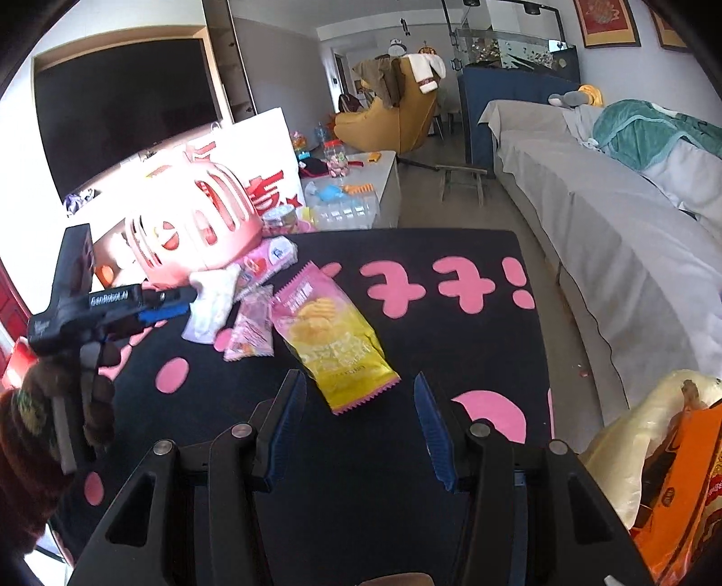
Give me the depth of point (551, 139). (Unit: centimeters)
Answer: 101.2 cm
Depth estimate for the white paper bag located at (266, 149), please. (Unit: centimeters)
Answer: 52.9 cm
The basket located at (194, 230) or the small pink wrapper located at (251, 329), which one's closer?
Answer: the small pink wrapper
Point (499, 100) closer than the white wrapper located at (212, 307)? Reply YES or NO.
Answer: NO
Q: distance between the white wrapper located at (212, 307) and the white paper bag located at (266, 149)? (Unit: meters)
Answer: 0.466 m
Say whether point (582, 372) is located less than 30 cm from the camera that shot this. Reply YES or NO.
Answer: NO
